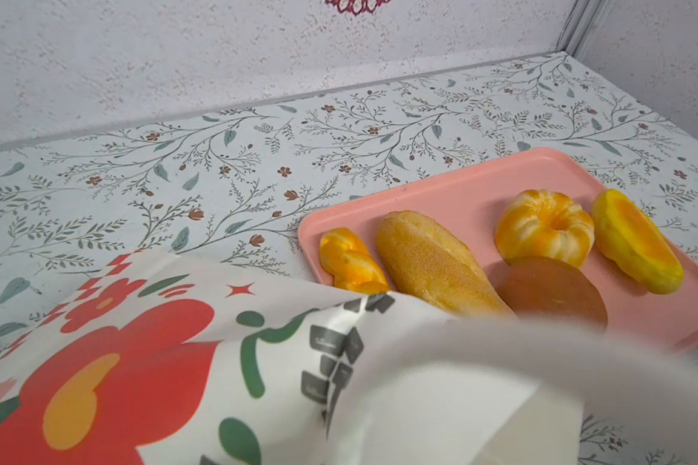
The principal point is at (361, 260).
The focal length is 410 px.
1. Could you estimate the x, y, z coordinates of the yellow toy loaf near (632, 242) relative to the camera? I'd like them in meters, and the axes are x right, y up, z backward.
(0.298, 0.017, -0.400)
